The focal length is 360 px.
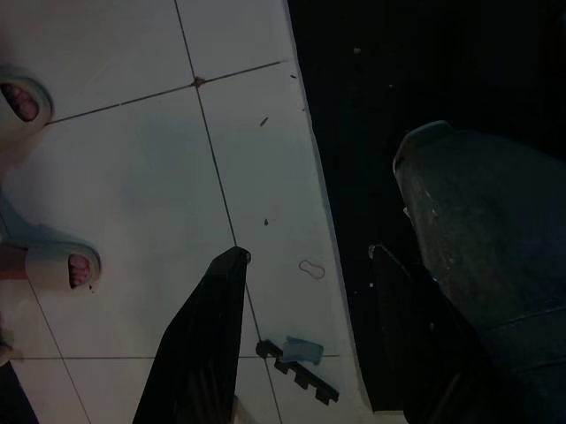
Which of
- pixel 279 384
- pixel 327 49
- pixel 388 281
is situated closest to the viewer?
pixel 388 281

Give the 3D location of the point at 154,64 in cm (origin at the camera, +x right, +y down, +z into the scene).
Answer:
(-21.7, -23.3, 60.5)

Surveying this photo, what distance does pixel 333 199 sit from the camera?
62.8 cm

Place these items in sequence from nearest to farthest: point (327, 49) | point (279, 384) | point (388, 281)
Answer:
point (388, 281) < point (327, 49) < point (279, 384)

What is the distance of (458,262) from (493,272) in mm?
11

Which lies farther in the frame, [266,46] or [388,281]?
[266,46]

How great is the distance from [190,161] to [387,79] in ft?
1.173

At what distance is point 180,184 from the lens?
664mm

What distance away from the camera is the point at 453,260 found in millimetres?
110

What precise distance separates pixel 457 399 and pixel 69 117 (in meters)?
0.748

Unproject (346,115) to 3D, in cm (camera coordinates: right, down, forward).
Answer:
(9.9, -14.4, 58.5)

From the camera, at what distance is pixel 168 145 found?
645 millimetres

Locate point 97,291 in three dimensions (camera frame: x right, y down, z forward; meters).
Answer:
(-0.398, 0.186, 0.768)

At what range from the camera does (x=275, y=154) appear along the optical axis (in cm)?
62.2

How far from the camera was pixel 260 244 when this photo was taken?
67.5 centimetres

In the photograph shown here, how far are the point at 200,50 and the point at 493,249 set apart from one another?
0.585 metres

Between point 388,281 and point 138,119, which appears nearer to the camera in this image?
point 388,281

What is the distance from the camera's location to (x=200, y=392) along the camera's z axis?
69 millimetres

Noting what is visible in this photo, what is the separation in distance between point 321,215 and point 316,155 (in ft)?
0.344

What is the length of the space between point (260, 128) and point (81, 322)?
59.7cm

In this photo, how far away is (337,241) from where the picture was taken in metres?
0.649

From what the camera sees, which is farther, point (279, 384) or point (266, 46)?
point (279, 384)

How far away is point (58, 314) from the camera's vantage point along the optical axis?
802 mm
